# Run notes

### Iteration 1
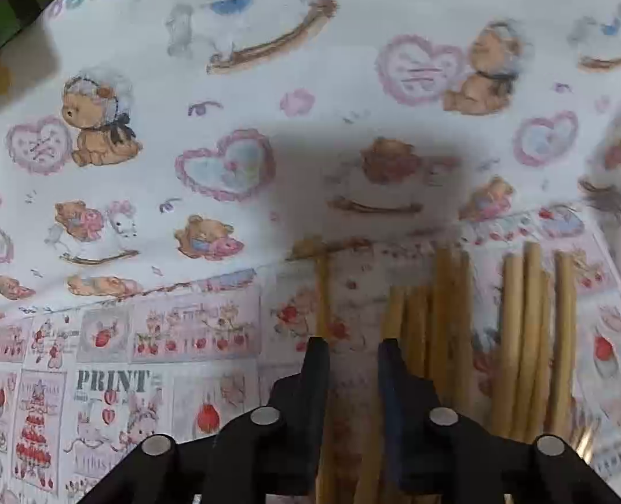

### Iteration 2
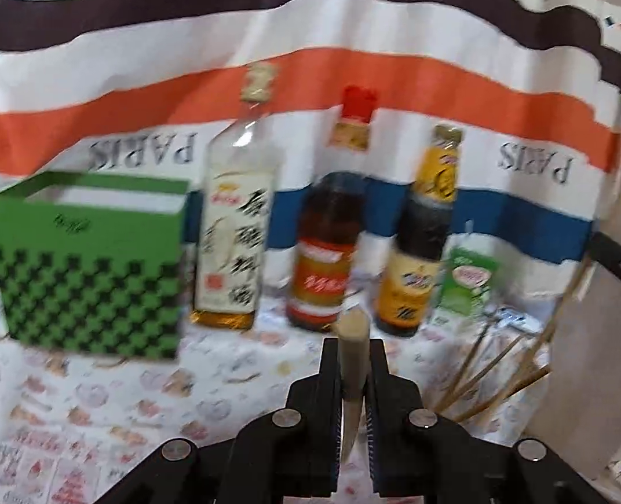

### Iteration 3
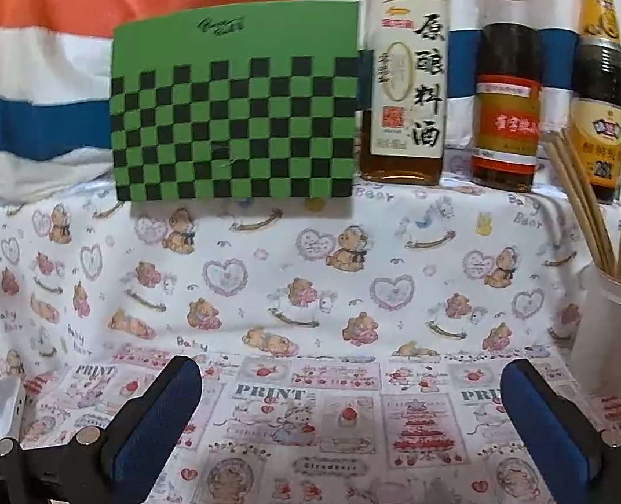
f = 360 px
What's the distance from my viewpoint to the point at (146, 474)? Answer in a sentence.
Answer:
I'd say 7.0 centimetres.
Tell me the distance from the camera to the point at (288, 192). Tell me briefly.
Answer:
22.9 centimetres or so.
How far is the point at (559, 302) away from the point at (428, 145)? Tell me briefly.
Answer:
About 19.4 centimetres apart.
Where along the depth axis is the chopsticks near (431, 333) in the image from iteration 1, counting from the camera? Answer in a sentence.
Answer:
I'd estimate 13.3 centimetres.
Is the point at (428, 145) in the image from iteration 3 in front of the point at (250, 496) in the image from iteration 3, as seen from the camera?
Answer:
No.
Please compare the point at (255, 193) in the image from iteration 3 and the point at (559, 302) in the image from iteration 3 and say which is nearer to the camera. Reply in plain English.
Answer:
The point at (255, 193) in the image from iteration 3, I think.
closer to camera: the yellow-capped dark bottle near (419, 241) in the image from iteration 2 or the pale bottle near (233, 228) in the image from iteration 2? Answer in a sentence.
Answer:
The pale bottle is closer to the camera.
